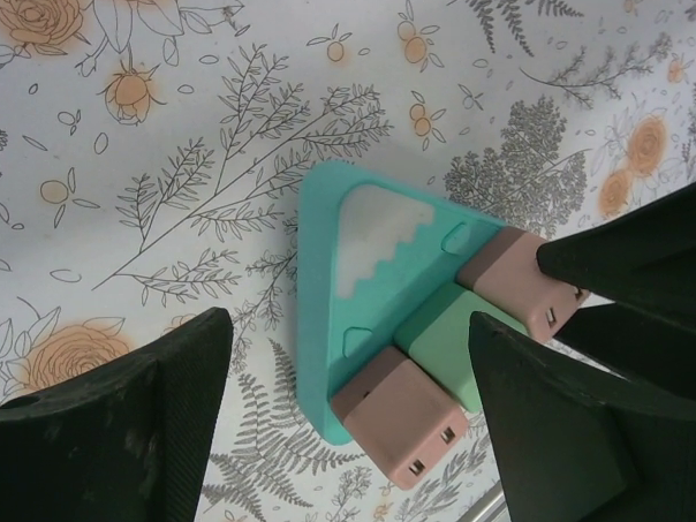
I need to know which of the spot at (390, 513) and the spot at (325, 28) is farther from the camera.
spot at (390, 513)
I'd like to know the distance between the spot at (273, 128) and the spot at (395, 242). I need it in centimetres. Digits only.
7.6
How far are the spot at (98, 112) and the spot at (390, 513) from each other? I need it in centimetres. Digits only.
28.2
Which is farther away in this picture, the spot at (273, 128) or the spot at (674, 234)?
spot at (273, 128)
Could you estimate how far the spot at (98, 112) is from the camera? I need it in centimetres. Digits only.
17.3
